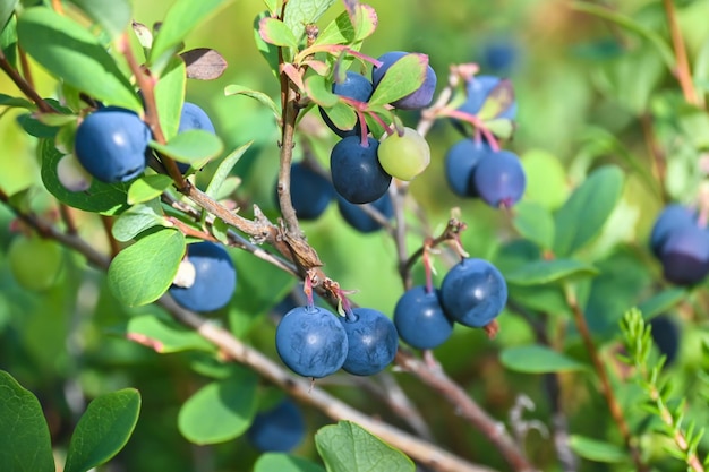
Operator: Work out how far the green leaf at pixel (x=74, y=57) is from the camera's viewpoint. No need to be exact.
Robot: 15 centimeters
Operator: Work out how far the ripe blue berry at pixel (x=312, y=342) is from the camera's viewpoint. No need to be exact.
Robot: 16 centimeters
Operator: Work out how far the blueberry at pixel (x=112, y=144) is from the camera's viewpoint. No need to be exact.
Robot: 15 centimeters
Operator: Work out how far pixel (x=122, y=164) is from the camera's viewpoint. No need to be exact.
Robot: 15 centimeters
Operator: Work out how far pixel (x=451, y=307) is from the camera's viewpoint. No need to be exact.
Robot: 19 centimeters
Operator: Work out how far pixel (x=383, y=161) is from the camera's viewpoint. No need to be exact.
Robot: 17 centimeters
